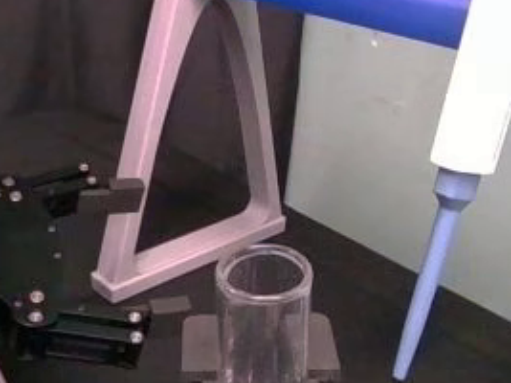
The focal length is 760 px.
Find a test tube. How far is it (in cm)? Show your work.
Location: (266, 276)
Edges: (219, 368), (305, 368)
Span in pixels = 305 − 219 = 86 px
True span ≈ 1.6 cm
Depth = focal length × true span ÷ span in pixels = 760 × 1.6 ÷ 86 = 14.1 cm
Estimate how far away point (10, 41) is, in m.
0.814
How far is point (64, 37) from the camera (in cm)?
84.7
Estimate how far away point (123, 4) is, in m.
0.861
